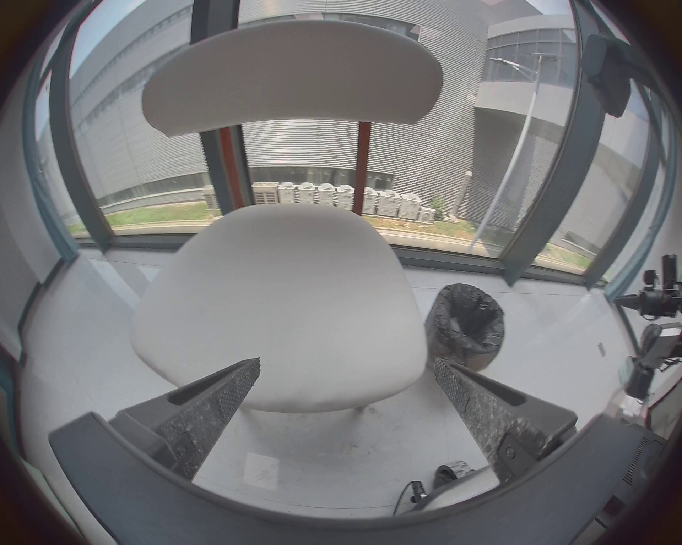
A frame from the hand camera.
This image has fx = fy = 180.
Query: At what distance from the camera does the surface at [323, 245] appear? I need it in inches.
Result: approx. 11.2in
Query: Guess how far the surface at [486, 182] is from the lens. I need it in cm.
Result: approx. 63.6cm
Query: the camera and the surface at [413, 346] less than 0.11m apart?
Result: no
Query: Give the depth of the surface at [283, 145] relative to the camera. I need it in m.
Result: approx. 0.601m
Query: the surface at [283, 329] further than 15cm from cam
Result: yes
